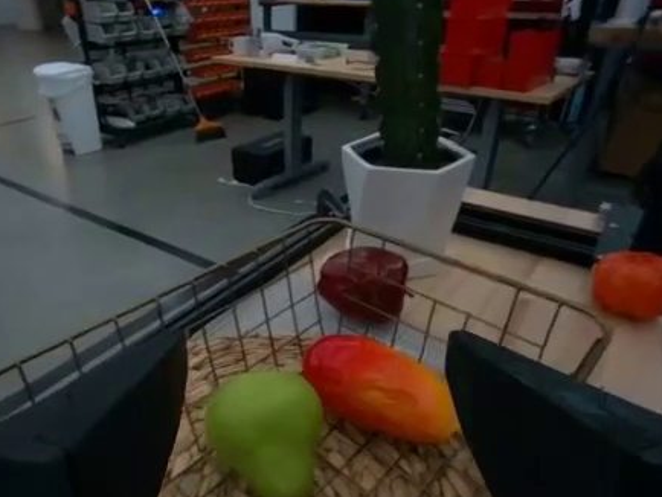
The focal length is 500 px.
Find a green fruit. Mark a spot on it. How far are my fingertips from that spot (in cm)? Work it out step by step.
Where the fingertips would meet: pixel (326, 357), depth ≈ 11.0 cm
Green fruit: pixel (266, 404), depth ≈ 30.9 cm
Ahead = object depth - fingertip depth = 30.9 - 11.0 = 19.9 cm
Right of the fingertips ≈ -1.9 cm
Down from the fingertips ≈ 6.4 cm
Straight-line distance = √(ahead² + right² + down²) = √(19.9² + (-1.9)² + 6.4²) = 21.0 cm
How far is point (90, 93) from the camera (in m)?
3.699
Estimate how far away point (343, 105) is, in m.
4.735
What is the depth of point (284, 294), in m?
0.552
